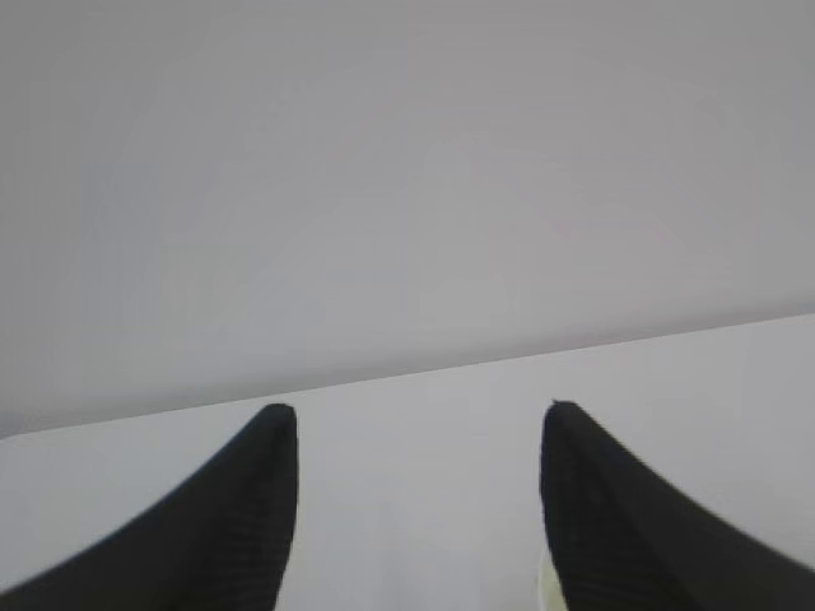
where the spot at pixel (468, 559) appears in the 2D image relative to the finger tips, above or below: Below.
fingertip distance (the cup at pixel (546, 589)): 17.9 cm.
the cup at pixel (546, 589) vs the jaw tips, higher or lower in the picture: Lower.
